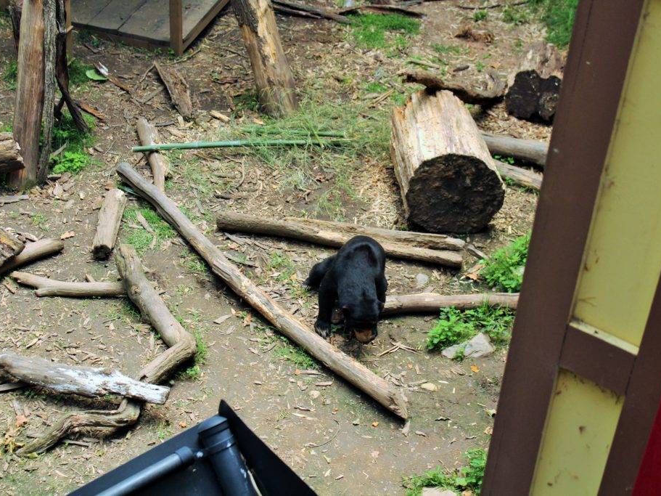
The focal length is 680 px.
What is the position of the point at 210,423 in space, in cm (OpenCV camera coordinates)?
(-48, 70, 274)

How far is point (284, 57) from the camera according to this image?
8293 mm

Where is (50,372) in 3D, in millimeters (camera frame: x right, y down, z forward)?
(-1996, 884, 4913)

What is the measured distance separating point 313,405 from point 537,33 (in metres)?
7.21

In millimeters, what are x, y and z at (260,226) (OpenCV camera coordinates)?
(-679, -210, 6615)

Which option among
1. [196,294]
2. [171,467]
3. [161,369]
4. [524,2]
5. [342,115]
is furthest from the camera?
[524,2]

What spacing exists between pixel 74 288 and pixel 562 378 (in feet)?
15.4

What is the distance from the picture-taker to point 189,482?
107 inches

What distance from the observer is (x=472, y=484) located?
14.6 ft

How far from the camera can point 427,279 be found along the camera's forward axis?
6348mm

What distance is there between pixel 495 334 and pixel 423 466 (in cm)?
149

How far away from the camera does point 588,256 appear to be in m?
2.01

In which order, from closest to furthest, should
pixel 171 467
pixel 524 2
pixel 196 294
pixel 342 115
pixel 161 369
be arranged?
pixel 171 467
pixel 161 369
pixel 196 294
pixel 342 115
pixel 524 2

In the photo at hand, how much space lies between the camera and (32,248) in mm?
6129

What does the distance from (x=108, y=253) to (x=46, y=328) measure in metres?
0.95

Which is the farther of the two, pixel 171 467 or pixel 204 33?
pixel 204 33

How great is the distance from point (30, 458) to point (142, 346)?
3.91 feet

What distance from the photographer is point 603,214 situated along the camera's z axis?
1950 millimetres

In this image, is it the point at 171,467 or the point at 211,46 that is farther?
the point at 211,46

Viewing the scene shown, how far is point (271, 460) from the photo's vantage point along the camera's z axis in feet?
8.75

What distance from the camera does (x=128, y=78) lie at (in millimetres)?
8642

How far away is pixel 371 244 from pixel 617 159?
3897 mm

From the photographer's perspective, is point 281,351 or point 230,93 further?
point 230,93
